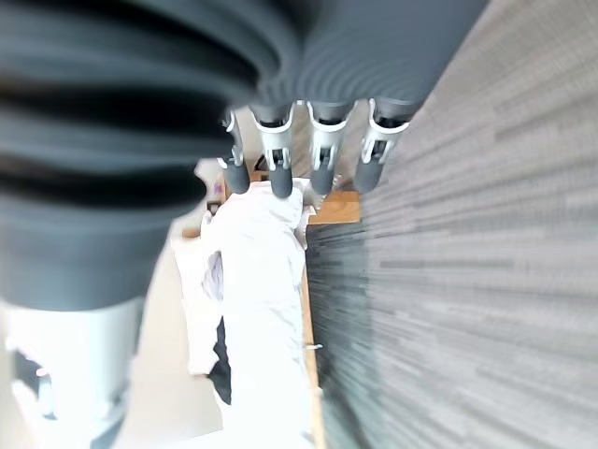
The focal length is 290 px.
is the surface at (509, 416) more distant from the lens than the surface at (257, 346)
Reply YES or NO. NO
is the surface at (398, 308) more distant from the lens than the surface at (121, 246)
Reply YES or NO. YES
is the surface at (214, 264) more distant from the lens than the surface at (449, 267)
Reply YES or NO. YES
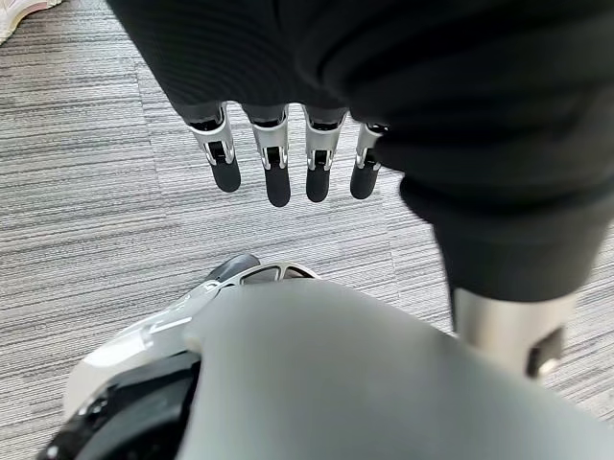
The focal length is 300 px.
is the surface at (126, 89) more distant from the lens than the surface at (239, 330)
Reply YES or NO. YES
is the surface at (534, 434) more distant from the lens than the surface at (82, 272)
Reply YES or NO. NO
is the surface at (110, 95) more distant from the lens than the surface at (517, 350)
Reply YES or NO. YES
